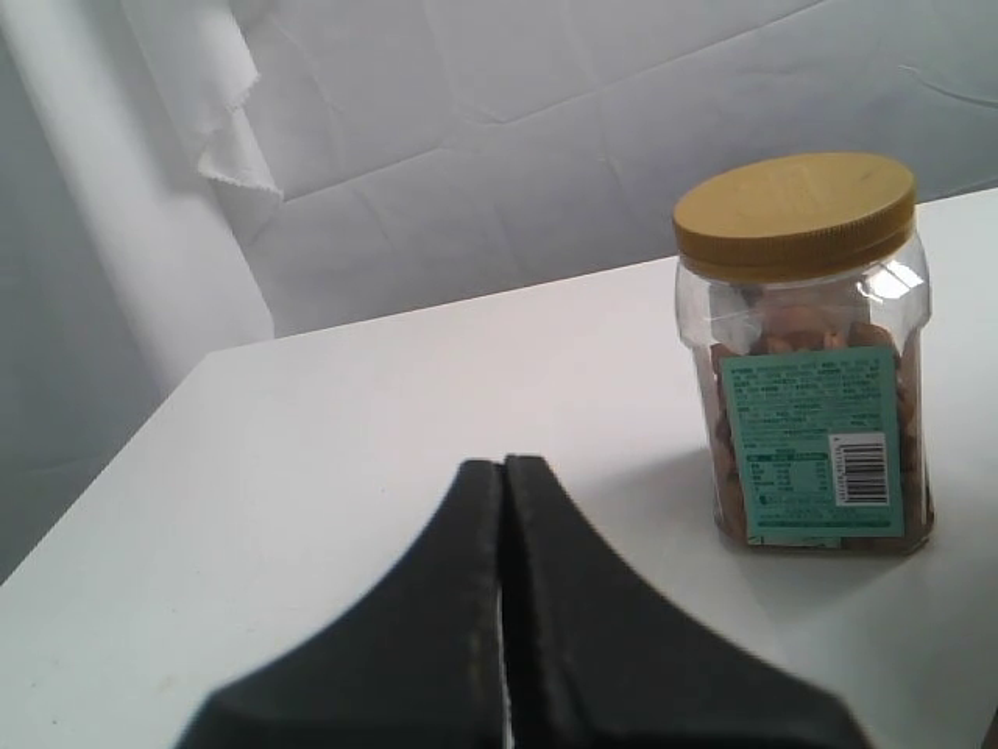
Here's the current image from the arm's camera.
<question>From end to end, how long is the gold-lidded jar seen at x=805, y=297?</question>
<answer>Roughly 6.6 inches.</answer>
<question>how far away is the gold-lidded jar seen at x=805, y=297 from the camera in this shot</question>
<answer>Roughly 10.6 inches.</answer>
